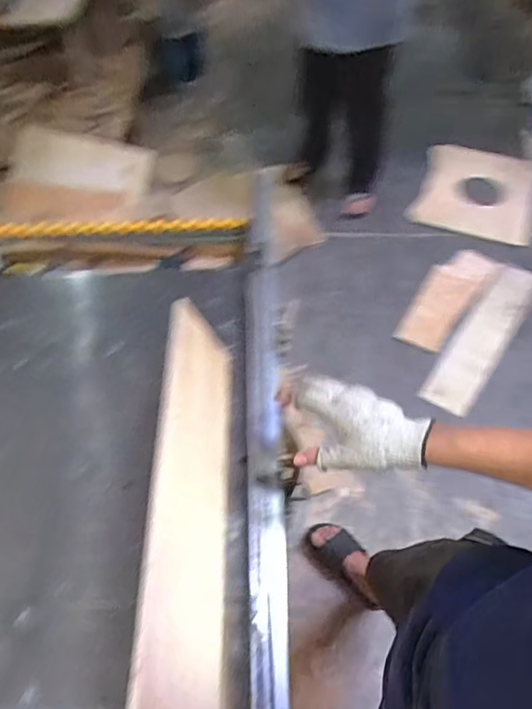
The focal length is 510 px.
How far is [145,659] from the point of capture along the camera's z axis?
44.6cm

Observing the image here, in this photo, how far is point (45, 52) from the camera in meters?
1.84

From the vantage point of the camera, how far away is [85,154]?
6.616 feet

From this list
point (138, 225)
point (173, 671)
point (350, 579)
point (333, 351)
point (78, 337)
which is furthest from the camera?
point (333, 351)

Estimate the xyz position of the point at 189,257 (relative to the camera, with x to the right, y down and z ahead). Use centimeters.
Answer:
(-15.3, -19.5, 102.1)

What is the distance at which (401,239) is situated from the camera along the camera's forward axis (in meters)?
1.80

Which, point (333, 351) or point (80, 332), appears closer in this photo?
point (80, 332)

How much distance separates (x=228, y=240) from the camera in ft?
3.34

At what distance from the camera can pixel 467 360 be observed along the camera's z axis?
60.57 inches

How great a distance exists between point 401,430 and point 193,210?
168.8 centimetres

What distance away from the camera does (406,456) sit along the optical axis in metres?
0.52

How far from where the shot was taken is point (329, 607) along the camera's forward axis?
4.026 feet

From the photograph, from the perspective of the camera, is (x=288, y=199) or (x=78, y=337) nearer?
(x=78, y=337)

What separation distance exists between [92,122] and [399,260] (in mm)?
1339

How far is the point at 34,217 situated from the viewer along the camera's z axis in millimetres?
1865

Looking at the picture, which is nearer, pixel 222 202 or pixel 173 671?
pixel 173 671

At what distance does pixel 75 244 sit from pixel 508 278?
1328mm

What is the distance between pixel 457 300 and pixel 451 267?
147 mm

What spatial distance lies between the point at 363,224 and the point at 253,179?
459 millimetres

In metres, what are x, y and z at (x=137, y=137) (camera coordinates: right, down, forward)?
(-0.543, -0.923, 2.185)

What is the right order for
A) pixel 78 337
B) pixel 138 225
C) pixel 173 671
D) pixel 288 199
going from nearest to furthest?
pixel 173 671 → pixel 78 337 → pixel 138 225 → pixel 288 199

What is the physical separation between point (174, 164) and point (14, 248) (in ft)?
3.50

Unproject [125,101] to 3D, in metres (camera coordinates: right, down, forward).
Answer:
(-0.563, -1.012, 2.064)
